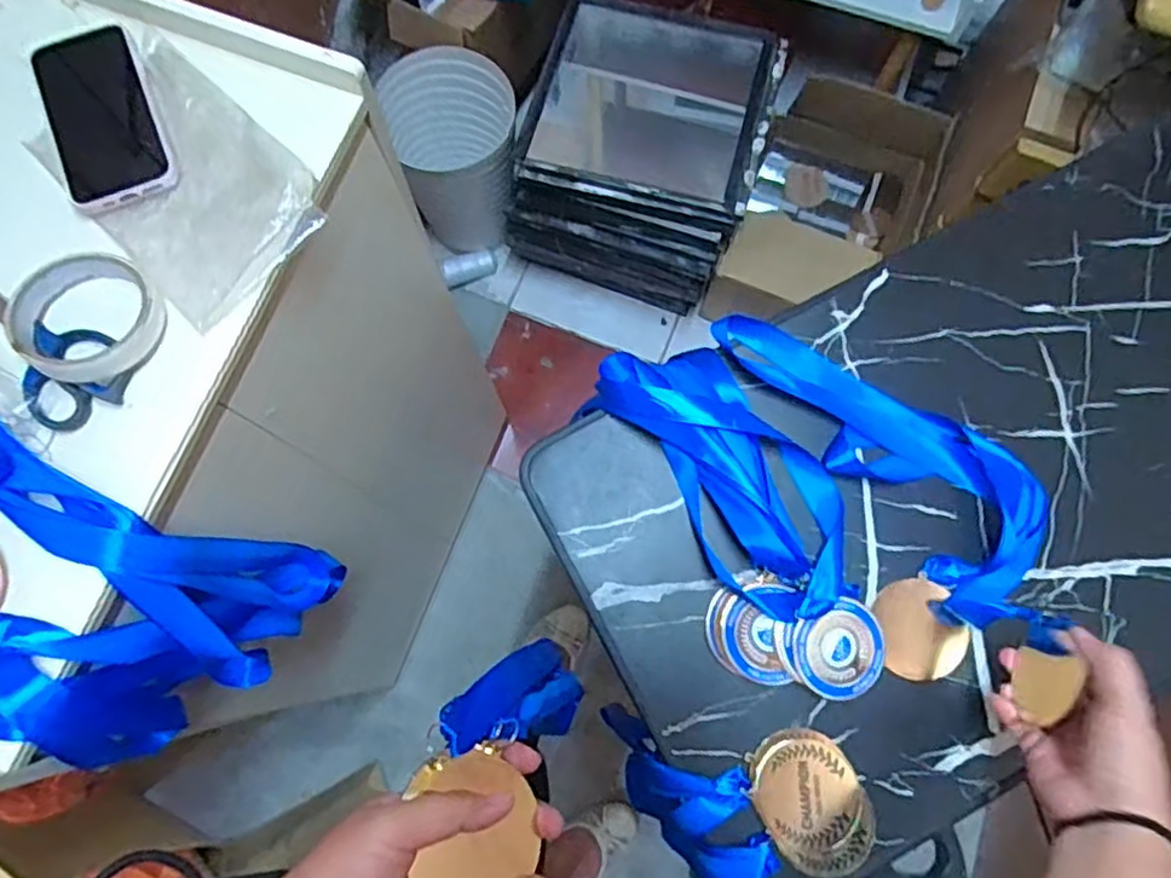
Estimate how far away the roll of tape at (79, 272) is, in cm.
49.0
